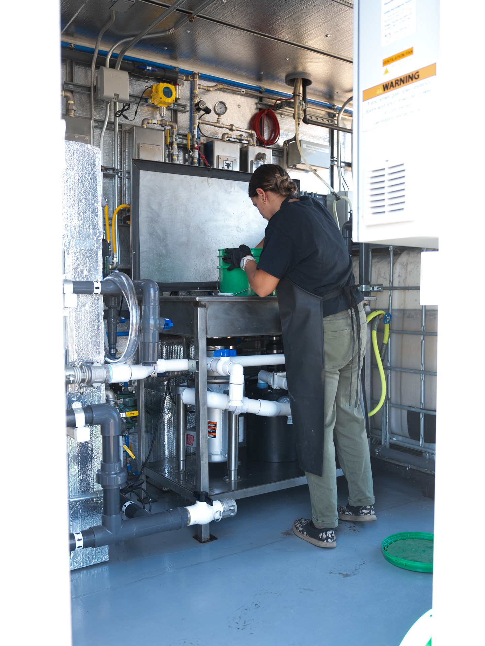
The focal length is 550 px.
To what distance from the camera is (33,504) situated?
664mm

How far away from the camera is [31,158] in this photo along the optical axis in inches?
25.6

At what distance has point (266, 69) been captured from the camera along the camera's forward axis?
3740 mm

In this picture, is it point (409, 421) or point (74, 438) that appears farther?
point (409, 421)

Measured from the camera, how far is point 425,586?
1.84 metres

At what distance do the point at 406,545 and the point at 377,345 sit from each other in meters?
1.01

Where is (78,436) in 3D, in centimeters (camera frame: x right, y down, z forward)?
(-50, 35, 167)

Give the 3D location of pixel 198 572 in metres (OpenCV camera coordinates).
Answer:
(-0.16, 0.89, 1.95)

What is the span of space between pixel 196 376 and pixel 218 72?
246cm

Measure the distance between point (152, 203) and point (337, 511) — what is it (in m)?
1.83

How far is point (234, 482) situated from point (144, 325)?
0.87 m

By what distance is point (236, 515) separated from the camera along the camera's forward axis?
8.16ft

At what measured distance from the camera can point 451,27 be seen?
2.71 feet

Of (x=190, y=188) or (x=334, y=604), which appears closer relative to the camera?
(x=334, y=604)

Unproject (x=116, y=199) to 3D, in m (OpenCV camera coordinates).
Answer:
(-0.78, -0.76, 3.36)

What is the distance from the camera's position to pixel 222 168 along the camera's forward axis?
348cm

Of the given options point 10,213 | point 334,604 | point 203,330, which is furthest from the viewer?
point 203,330

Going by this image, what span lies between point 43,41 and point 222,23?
2715 millimetres

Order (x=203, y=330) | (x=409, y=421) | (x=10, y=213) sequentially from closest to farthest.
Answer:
1. (x=10, y=213)
2. (x=203, y=330)
3. (x=409, y=421)

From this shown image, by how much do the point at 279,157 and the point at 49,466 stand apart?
3817 millimetres

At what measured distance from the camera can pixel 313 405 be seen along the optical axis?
7.01 feet

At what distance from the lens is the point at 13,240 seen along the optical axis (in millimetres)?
645

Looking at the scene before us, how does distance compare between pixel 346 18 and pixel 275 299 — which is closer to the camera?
pixel 275 299
